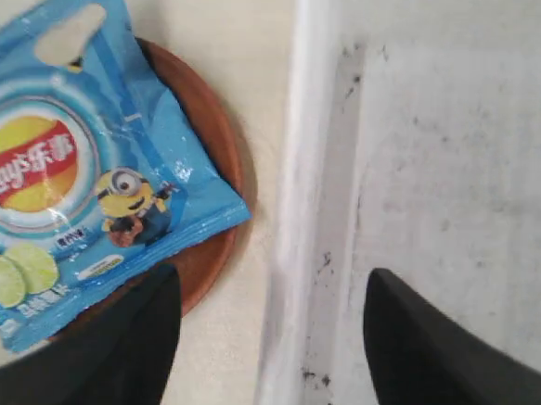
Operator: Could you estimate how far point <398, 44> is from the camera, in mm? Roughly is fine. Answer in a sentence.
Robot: It's roughly 204 mm from the lens.
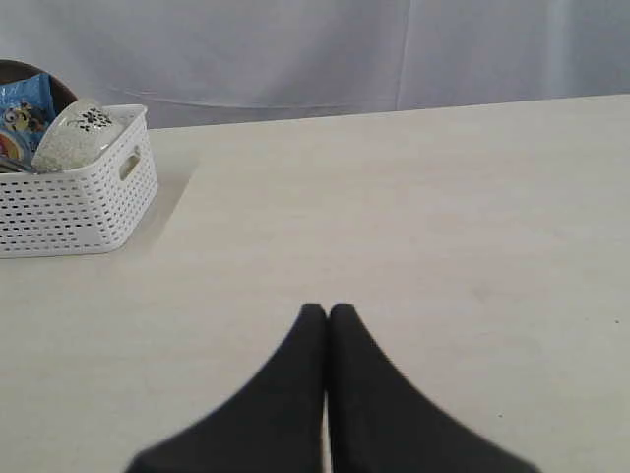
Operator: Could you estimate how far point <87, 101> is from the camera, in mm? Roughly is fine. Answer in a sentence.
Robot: It's roughly 464 mm from the lens.
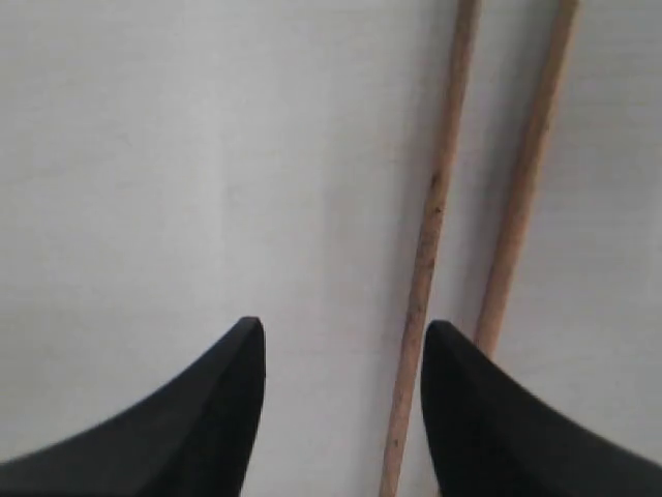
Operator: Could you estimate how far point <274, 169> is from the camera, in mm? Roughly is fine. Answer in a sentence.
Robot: It's roughly 160 mm from the lens.
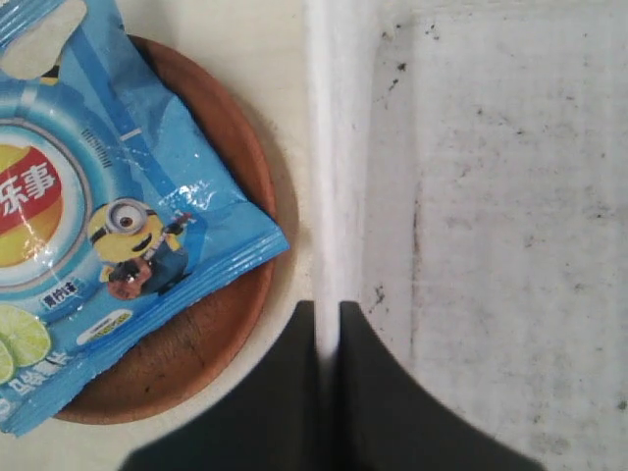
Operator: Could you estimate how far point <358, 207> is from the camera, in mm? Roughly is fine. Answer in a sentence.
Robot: It's roughly 175 mm from the lens.
